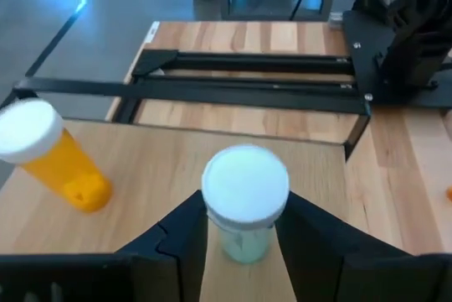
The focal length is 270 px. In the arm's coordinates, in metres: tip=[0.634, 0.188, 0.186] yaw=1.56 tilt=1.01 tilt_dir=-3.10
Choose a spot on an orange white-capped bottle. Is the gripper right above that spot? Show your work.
Orange white-capped bottle: pixel (29, 141)
Going straight down, the gripper lands at: (240, 201)
Error right in the image ≈ -0.072 m
Error up in the image ≈ 0.009 m
Image right, in the arm's axes = (cos(yaw), sin(yaw)) = (cos(1.56), sin(1.56)) = (0.011, 1.000)
Image up, in the arm's axes = (-sin(yaw), cos(yaw)) = (-1.000, 0.011)
Move = error right × image right + error up × image up = -0.072 × (0.011, 1.000) + 0.009 × (-1.000, 0.011) = (-0.010, -0.072) m
Goal = tip + move = (0.634, 0.188) + (-0.010, -0.072) = (0.624, 0.116) m
Distance to move = √((-0.010)² + (-0.072)²) = 0.073 m
Lined up (within 0.02 m)? 0.073 ≥ 0.02, so no
